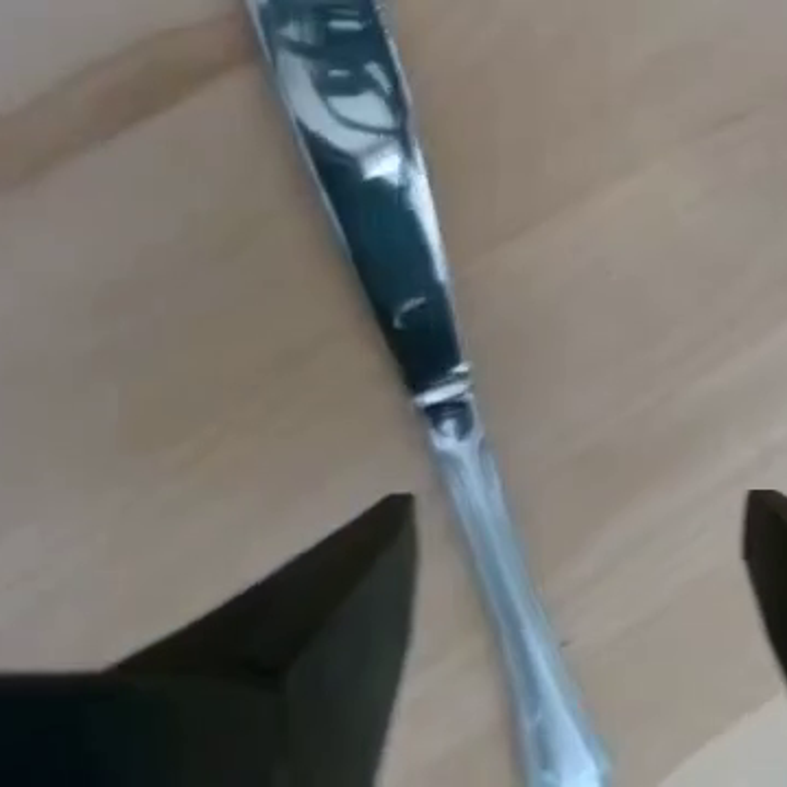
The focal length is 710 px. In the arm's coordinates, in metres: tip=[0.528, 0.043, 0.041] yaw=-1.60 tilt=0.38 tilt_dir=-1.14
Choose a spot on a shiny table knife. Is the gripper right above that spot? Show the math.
Shiny table knife: at (324, 36)
Spot straight below the gripper: (491, 459)
Offset right in the image ≈ -0.030 m
Offset up in the image ≈ 0.076 m
Image right, in the arm's axes = (cos(yaw), sin(yaw)) = (cos(-1.60), sin(-1.60)) = (-0.029, -1.000)
Image up, in the arm's axes = (-sin(yaw), cos(yaw)) = (1.000, -0.029)
Move = offset right × image right + offset up × image up = -0.030 × (-0.029, -1.000) + 0.076 × (1.000, -0.029) = (0.077, 0.028) m
Goal = tip + move = (0.528, 0.043) + (0.077, 0.028) = (0.605, 0.071) m
Length of the move = √(0.077² + 0.028²) = 0.082 m
Lined up (within 0.02 m)? 0.082 ≥ 0.02, so no
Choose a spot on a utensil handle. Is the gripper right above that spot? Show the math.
Utensil handle: at (558, 742)
Spot straight below the gripper: (491, 459)
Offset right in the image ≈ 0.018 m
Offset up in the image ≈ -0.072 m
Image right, in the arm's axes = (cos(yaw), sin(yaw)) = (cos(-1.60), sin(-1.60)) = (-0.029, -1.000)
Image up, in the arm's axes = (-sin(yaw), cos(yaw)) = (1.000, -0.029)
Move = offset right × image right + offset up × image up = 0.018 × (-0.029, -1.000) + (-0.072) × (1.000, -0.029) = (-0.073, -0.016) m
Goal = tip + move = (0.528, 0.043) + (-0.073, -0.016) = (0.455, 0.027) m
Length of the move = √((-0.073)² + (-0.016)²) = 0.075 m
Lined up (within 0.02 m)? 0.075 ≥ 0.02, so no
